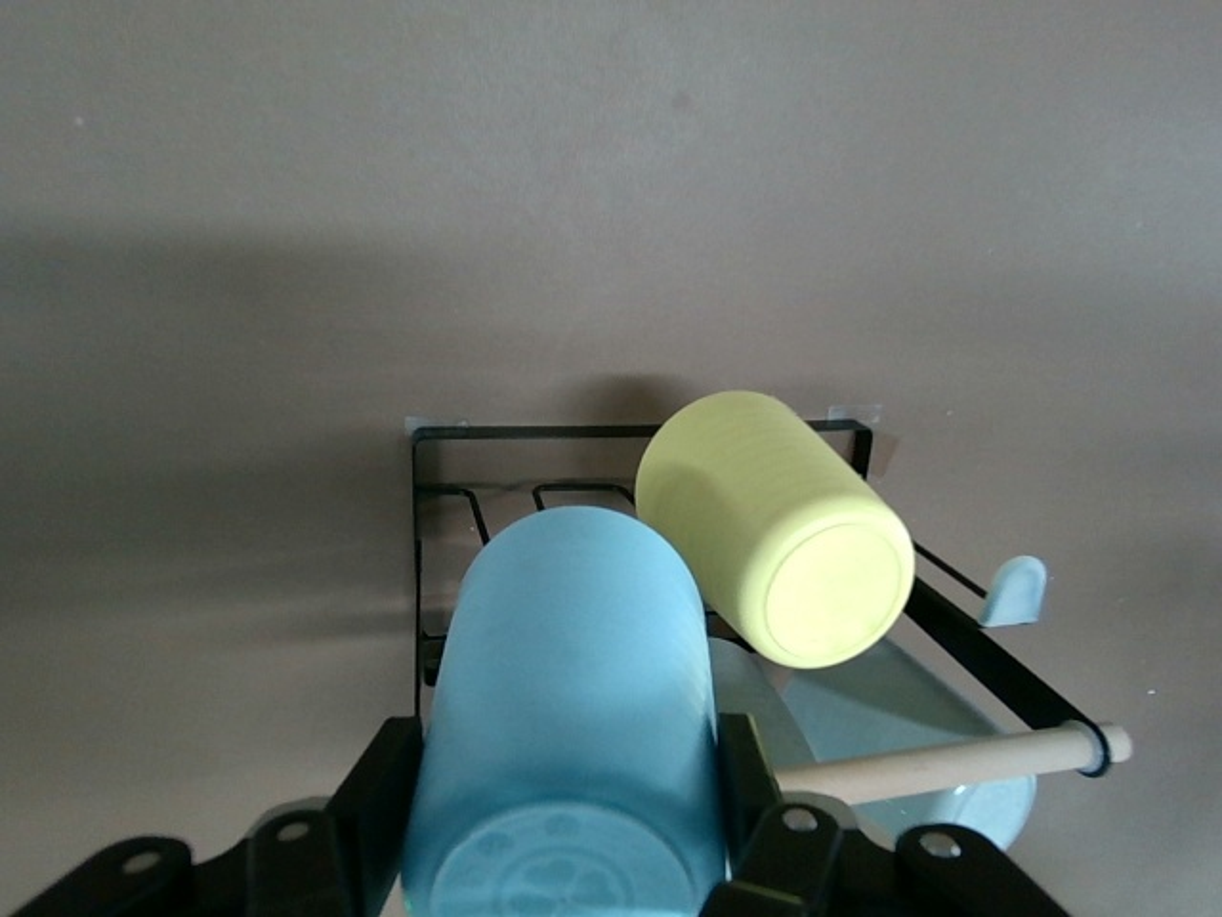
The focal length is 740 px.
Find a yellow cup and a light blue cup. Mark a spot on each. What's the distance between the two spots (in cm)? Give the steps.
Yellow cup: at (787, 539), depth ≈ 21.3 cm
Light blue cup: at (566, 801), depth ≈ 11.4 cm
Difference across the image ≈ 6.5 cm
Depth difference = 21.3 - 11.4 = 9.9 cm
Straight-line distance = √(difference across the image² + depth difference²) = √(6.5² + 9.9²) = 11.8 cm
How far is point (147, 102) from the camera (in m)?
0.27
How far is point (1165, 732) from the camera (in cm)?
56.3
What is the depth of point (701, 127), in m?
0.32
